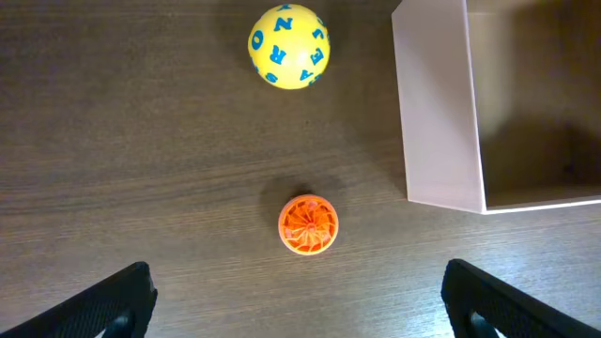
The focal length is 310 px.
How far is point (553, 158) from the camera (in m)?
0.314
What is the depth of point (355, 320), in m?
0.289
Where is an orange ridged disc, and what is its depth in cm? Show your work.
Pixel: (307, 225)
Opposite edges: (308, 194), (308, 254)
Size in the image = 254 − 194 = 60 px
Actual size ≈ 5.1 cm
Distance = focal length × actual size ÷ size in the image = 310 × 5.1 ÷ 60 = 26.4 cm
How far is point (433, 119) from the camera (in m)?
0.242
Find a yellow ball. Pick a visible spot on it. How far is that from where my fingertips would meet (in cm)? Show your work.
Where the fingertips would meet: pixel (298, 277), depth ≈ 9.5 cm
Yellow ball: pixel (288, 38), depth ≈ 22.4 cm
Forward = object depth − fingertip depth = 22.4 − 9.5 = 12.9 cm
Right of the fingertips ≈ -0.9 cm
Down from the fingertips ≈ -13.0 cm
Total distance = √(forward² + right² + down²) = √(12.9² + (-0.9)² + (-13.0)²) = 18.3 cm
